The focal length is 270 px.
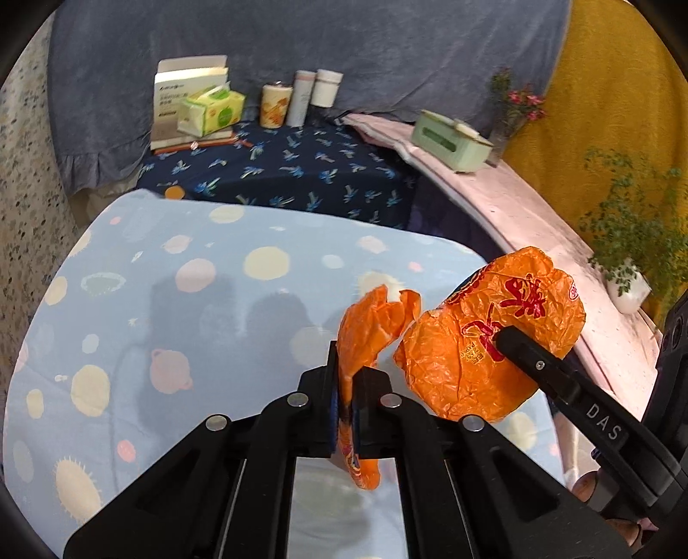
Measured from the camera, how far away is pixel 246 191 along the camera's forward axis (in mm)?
462

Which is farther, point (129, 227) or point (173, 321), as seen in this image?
point (129, 227)

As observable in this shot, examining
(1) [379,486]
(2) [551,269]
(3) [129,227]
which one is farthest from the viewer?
(3) [129,227]

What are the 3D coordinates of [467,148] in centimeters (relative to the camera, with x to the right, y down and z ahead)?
(29.3, -31.2, 52.9)

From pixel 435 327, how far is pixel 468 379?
1.56 inches

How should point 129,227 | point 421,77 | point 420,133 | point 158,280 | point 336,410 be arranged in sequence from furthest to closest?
point 421,77 > point 420,133 > point 129,227 > point 158,280 > point 336,410

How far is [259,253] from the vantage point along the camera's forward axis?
11.67 inches

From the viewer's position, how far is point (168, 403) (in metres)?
0.163

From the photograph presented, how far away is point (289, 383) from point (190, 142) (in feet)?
1.908

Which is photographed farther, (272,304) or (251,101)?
(251,101)

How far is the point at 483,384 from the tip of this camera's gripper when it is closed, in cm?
8.8

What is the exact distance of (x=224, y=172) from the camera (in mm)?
449

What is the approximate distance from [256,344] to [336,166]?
0.490 m

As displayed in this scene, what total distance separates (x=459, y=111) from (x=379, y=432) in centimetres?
121.3

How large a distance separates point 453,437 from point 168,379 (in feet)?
0.713

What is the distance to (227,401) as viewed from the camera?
0.596 feet

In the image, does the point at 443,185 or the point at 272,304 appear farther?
the point at 443,185

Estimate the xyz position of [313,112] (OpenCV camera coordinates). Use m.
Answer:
(-0.106, -0.558, 0.754)

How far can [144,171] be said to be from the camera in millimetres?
396

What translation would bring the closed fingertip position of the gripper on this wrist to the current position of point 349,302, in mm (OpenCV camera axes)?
(5, -10, 153)

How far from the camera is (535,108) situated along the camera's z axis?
2.148ft

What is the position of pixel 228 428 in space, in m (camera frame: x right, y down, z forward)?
(-0.033, 0.042, 0.061)

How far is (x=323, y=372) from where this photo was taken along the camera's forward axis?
0.094 metres

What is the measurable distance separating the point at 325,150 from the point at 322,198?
160mm

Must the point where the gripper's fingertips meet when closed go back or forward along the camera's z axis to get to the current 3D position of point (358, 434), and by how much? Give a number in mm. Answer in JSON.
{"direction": "back", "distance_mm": 62}

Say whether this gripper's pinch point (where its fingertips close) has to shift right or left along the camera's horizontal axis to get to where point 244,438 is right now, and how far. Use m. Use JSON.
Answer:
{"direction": "left", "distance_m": 0.029}

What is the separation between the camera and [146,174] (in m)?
0.391
